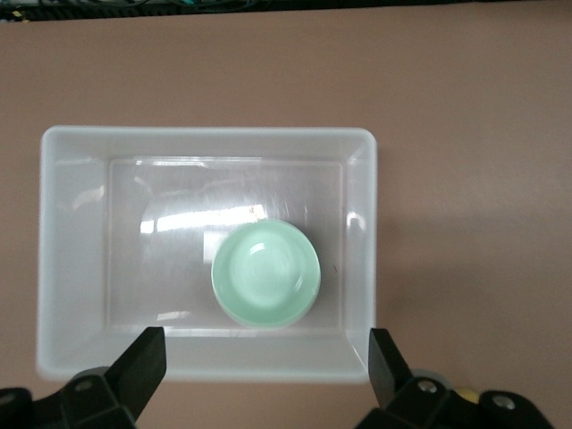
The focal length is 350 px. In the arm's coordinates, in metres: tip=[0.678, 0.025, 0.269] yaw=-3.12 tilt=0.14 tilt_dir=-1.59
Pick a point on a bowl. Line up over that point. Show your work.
Bowl: at (265, 273)
Spot straight below the gripper: (280, 280)
Gap right in the image ≈ -0.018 m
Gap up in the image ≈ 0.008 m
Image right, in the arm's axes = (cos(yaw), sin(yaw)) = (cos(-3.12), sin(-3.12)) = (-1.000, -0.022)
Image up, in the arm's axes = (-sin(yaw), cos(yaw)) = (0.022, -1.000)
Move = gap right × image right + gap up × image up = -0.018 × (-1.000, -0.022) + 0.008 × (0.022, -1.000) = (0.018, -0.008) m
Goal = tip + move = (0.678, 0.025) + (0.018, -0.008) = (0.696, 0.017) m
Distance to move = √(0.018² + (-0.008)²) = 0.01970 m
Already lined up (within 0.02 m)? 0.01970 < 0.02, so yes
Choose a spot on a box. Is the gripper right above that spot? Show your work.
Box: at (71, 258)
Spot straight below the gripper: (280, 280)
Gap right in the image ≈ -0.221 m
Gap up in the image ≈ 0.036 m
Image right, in the arm's axes = (cos(yaw), sin(yaw)) = (cos(-3.12), sin(-3.12)) = (-1.000, -0.022)
Image up, in the arm's axes = (-sin(yaw), cos(yaw)) = (0.022, -1.000)
Move = gap right × image right + gap up × image up = -0.221 × (-1.000, -0.022) + 0.036 × (0.022, -1.000) = (0.222, -0.031) m
Goal = tip + move = (0.678, 0.025) + (0.222, -0.031) = (0.900, -0.006) m
Distance to move = √(0.222² + (-0.031)²) = 0.224 m
Lined up (within 0.02 m)? 0.224 ≥ 0.02, so no
